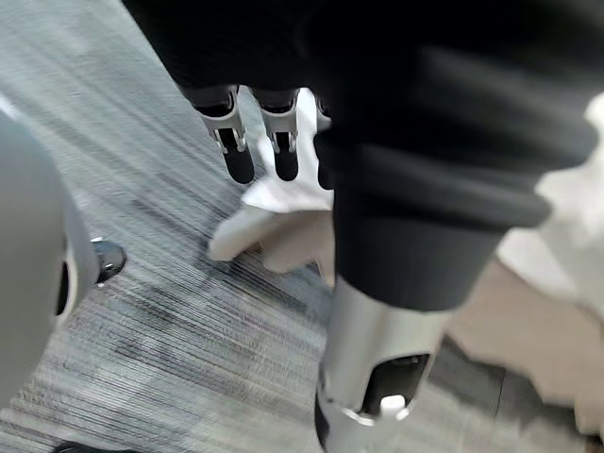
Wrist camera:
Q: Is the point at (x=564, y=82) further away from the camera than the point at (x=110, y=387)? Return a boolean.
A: False
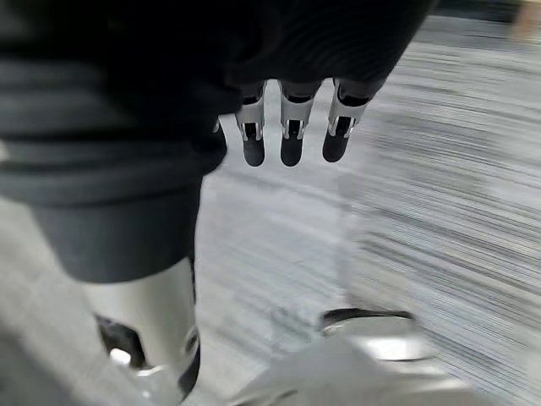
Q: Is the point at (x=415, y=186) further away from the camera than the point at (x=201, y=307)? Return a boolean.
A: False
